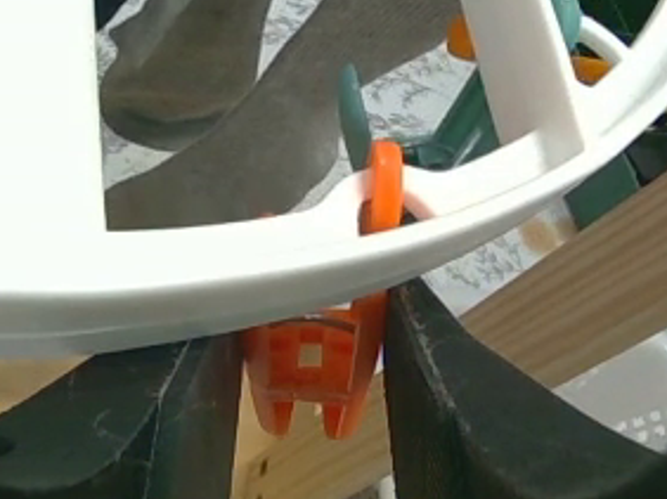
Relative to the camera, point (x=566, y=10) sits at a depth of fourteen centimetres.
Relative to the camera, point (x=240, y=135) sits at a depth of thirty-six centimetres.
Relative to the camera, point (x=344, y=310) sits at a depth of fourteen centimetres.
